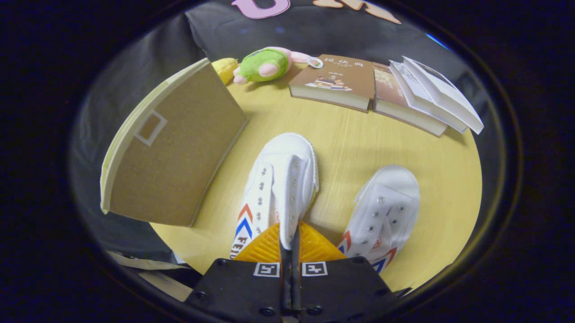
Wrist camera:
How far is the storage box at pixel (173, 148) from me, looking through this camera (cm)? About 15 cm
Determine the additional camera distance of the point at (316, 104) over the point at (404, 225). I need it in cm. About 15 cm
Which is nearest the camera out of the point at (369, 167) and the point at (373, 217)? The point at (373, 217)
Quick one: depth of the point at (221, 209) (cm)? About 21 cm
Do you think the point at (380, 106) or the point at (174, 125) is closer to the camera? The point at (174, 125)
